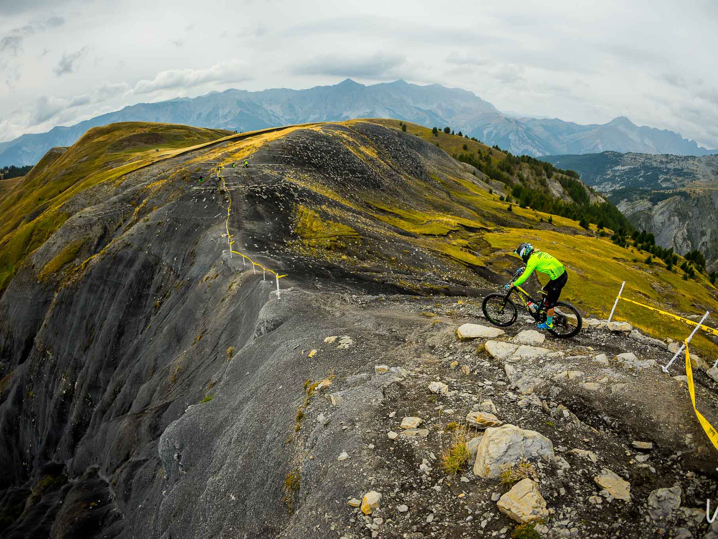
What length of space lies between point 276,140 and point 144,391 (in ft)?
157

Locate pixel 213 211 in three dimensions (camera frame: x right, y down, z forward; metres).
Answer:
(-15.77, -6.36, 41.22)

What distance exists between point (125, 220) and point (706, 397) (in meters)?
60.1

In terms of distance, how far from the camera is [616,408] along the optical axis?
32.7 ft

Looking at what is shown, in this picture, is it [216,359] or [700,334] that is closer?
[216,359]

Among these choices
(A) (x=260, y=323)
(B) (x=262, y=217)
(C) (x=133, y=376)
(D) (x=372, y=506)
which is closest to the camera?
(D) (x=372, y=506)

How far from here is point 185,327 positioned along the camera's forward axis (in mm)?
28825

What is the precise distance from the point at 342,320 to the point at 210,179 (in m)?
35.6

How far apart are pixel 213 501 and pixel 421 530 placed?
27.6 feet

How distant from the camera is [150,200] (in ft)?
166

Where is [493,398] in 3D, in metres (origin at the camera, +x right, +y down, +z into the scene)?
(4.17, 3.99, 11.30)

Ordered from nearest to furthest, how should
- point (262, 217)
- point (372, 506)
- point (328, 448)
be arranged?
point (372, 506), point (328, 448), point (262, 217)

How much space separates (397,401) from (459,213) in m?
69.9

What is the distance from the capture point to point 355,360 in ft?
49.8

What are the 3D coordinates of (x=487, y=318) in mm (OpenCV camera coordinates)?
(6310, 2415, 17950)

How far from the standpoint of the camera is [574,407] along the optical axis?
10.4 metres

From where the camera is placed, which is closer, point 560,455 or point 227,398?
point 560,455

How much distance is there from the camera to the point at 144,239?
140 feet

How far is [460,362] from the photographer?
13893 millimetres

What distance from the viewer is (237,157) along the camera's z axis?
192ft

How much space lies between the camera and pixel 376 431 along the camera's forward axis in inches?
416

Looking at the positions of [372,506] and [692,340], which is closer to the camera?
[372,506]

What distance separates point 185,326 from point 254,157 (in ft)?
114
